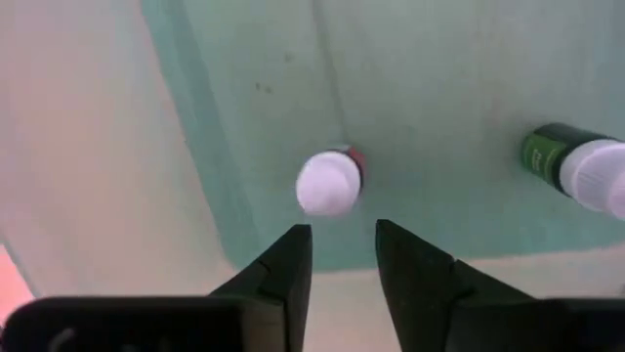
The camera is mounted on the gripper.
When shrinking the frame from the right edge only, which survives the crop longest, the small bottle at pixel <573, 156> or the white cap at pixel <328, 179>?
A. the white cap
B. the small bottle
A
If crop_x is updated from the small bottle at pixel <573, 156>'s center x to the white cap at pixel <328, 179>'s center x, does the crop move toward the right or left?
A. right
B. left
B
